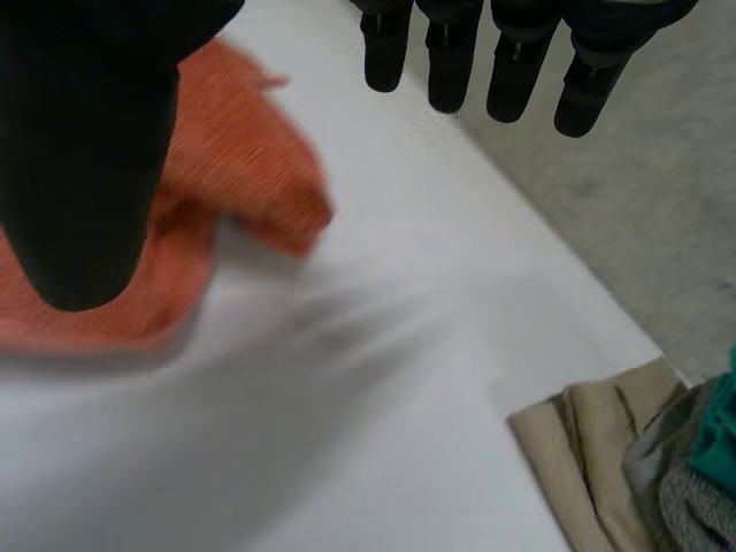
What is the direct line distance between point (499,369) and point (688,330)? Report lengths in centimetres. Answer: 39.6 cm
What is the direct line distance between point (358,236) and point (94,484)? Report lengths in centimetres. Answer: 23.7 cm
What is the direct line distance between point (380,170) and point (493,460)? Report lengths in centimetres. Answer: 27.9 cm
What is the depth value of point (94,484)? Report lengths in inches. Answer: 6.3 in
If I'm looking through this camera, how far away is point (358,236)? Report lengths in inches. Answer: 13.8 in
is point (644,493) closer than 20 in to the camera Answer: yes
